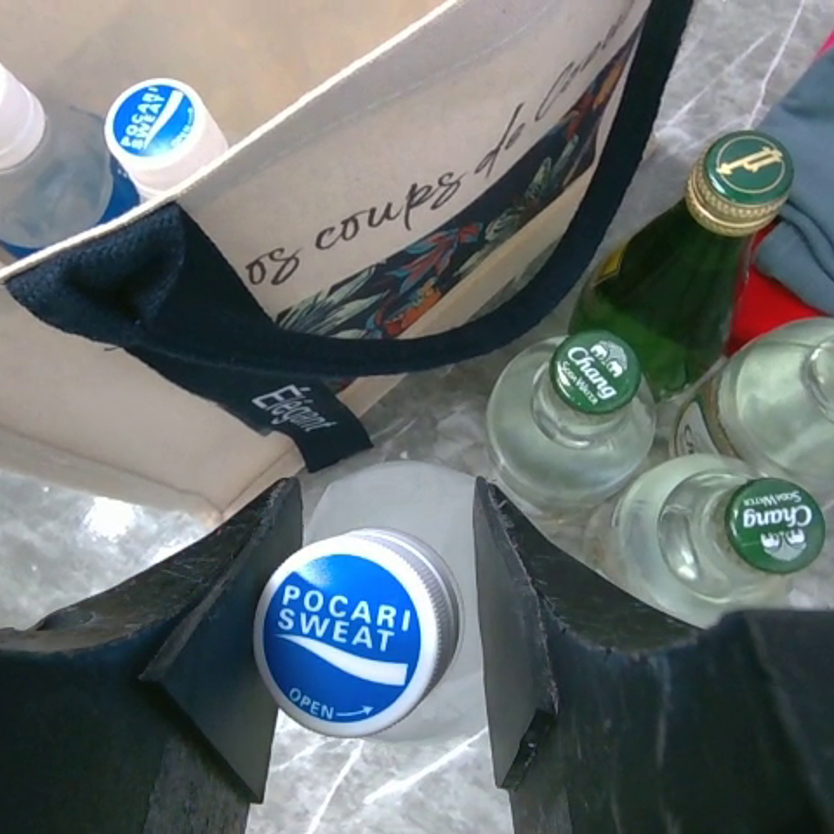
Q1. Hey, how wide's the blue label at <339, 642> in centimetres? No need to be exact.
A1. 2 cm

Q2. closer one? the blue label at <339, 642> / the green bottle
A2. The blue label

